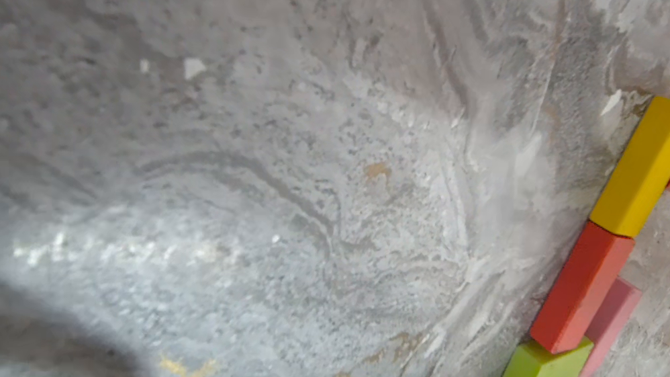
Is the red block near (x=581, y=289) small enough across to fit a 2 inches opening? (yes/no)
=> yes
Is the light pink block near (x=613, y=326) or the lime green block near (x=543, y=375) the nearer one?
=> the lime green block
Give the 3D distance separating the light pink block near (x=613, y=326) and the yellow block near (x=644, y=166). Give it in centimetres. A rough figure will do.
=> 11 centimetres
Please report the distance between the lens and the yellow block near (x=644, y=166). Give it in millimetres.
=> 196 millimetres
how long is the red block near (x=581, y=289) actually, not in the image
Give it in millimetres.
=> 60 millimetres
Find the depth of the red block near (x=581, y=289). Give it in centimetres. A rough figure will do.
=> 21 centimetres
